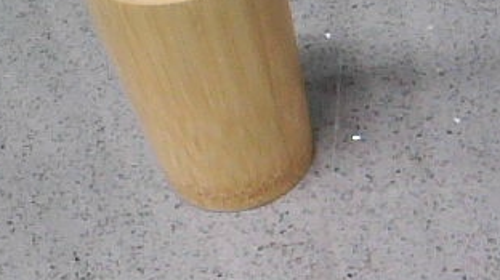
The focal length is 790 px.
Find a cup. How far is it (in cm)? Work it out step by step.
Position in the image: (199, 42)
Edges: (121, 78), (288, 4)
Span in pixels = √((288 − 121)² + (78 − 4)²) = 183 px
Physical span ≈ 7.4 cm
Distance = focal length × physical span ÷ span in pixels = 790 × 7.4 ÷ 183 = 31.9 cm
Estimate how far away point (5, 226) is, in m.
0.389
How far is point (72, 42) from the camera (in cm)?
46.8
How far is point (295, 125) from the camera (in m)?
0.361
